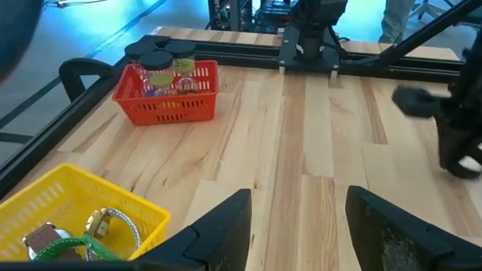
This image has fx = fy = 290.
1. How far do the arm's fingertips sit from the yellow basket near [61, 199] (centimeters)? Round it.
33 cm
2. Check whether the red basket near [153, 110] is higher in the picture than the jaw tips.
yes
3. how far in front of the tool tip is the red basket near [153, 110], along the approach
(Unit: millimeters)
339 mm
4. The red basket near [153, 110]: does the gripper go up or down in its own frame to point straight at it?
down
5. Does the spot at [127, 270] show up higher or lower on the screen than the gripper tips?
lower
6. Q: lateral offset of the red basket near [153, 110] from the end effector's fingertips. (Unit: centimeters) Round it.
20 cm to the left
